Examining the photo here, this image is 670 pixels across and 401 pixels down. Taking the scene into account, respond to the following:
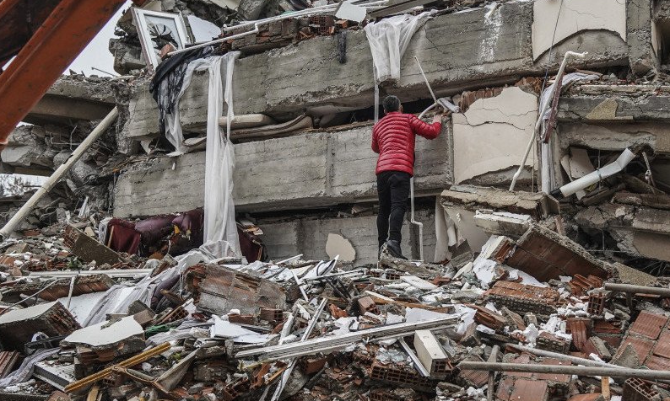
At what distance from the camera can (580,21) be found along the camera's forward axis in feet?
24.6

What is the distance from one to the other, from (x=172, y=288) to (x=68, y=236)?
145 inches

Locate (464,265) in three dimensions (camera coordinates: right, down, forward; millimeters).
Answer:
(1336, 675, 6722)

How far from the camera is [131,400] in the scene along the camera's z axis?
4489 mm

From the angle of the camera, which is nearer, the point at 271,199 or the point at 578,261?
the point at 578,261

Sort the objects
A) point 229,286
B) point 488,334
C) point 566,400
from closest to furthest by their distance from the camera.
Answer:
1. point 566,400
2. point 488,334
3. point 229,286

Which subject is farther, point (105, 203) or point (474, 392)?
point (105, 203)

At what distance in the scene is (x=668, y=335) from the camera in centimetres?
466

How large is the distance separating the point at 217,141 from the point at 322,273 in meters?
4.11

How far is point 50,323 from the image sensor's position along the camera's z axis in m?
5.52

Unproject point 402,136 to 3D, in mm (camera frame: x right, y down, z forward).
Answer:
(799, -750, 7743)

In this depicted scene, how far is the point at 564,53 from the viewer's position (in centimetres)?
758

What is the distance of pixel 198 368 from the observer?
4.70m

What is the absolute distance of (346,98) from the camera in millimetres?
9117

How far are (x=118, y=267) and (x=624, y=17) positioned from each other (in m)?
6.64

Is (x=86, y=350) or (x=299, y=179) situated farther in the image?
(x=299, y=179)

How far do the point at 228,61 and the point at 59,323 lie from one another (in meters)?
5.51

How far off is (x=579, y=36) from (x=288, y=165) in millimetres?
4167

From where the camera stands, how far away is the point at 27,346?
5.48 m

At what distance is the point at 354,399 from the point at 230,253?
5.06 m

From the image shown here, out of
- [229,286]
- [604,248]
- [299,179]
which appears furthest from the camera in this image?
[299,179]

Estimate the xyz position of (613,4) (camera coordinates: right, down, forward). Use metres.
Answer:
(3.13, -2.20, 7.39)

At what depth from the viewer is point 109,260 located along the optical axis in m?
8.39
